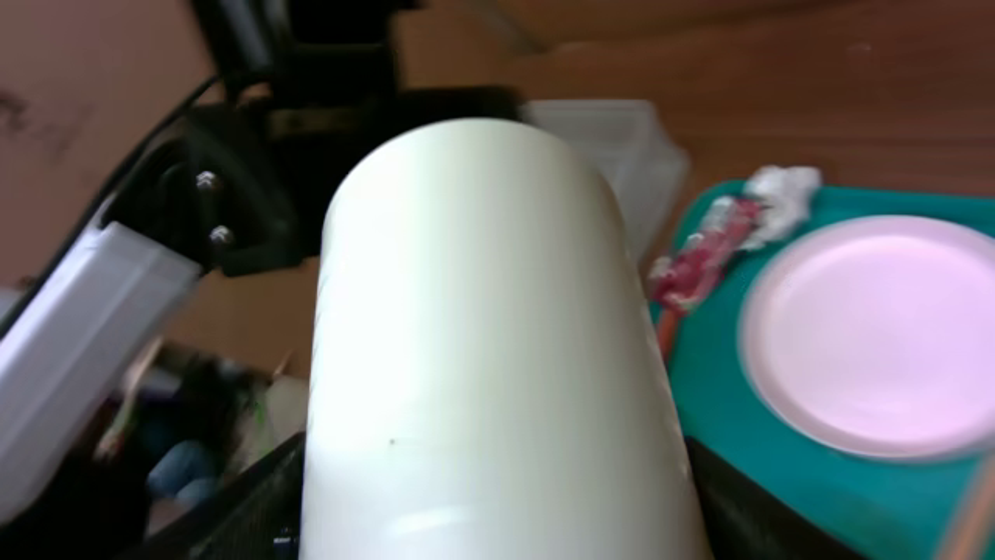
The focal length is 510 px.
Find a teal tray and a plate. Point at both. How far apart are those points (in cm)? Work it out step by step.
Teal tray: pixel (882, 504), depth ~ 34.6 cm
Plate: pixel (868, 319), depth ~ 39.4 cm
Offset across the image ~ 12.7 cm
Depth offset = 39.4 - 34.6 = 4.8 cm
Straight-line distance = sqrt(offset across the image**2 + depth offset**2) = sqrt(12.7**2 + 4.8**2) = 13.6 cm
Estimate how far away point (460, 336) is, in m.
0.073
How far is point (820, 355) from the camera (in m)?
0.408
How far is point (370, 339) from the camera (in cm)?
7.8
